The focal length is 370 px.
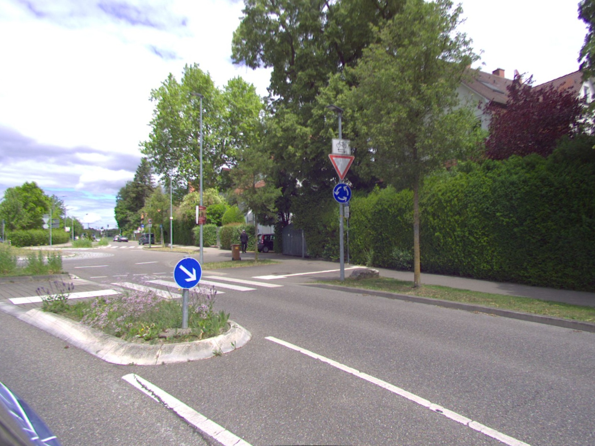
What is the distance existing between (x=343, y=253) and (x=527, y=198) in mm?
9671

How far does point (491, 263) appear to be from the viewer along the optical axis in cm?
1143

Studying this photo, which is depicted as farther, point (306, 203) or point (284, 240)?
point (284, 240)

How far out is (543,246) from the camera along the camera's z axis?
10279mm

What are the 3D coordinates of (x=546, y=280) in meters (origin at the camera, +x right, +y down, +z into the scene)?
(6.90, 1.56, 10.02)

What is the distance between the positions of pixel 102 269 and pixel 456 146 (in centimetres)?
1495

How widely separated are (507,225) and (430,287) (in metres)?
3.31

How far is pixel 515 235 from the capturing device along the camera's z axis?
1081 centimetres

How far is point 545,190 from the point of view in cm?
999

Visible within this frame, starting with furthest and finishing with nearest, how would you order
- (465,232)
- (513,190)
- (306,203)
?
(306,203) → (465,232) → (513,190)

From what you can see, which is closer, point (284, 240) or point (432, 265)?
point (432, 265)

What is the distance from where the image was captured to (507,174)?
11161mm

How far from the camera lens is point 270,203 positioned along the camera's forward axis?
19.7 m

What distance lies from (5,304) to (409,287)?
9.23 m

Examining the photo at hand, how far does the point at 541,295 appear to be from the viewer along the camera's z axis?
29.0 ft

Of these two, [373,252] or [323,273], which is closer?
[323,273]

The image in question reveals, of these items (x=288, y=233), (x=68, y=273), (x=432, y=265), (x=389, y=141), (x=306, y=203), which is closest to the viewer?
(x=389, y=141)

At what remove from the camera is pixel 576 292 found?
897cm

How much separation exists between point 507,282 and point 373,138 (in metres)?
6.13

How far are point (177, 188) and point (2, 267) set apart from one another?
1543 inches

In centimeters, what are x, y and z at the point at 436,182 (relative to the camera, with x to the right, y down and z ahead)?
(546, -156, 1437)

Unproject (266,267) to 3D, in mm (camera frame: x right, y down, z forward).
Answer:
(-1441, 2009, 17532)

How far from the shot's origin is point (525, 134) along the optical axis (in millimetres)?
12319
